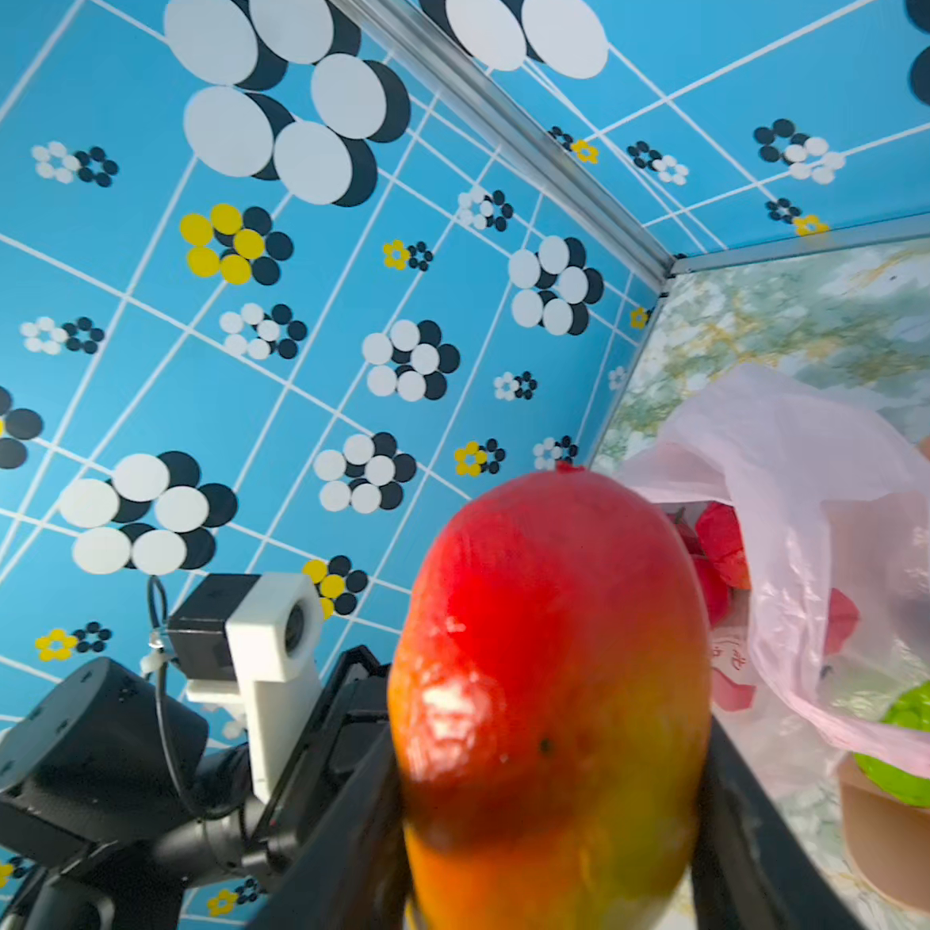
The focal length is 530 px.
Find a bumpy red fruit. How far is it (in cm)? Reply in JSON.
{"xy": [717, 525], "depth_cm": 42.8}
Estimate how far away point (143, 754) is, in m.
0.241
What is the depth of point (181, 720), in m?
0.258
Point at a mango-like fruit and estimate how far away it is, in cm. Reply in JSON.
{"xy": [548, 690], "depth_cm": 6.7}
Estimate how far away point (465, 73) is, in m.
0.619
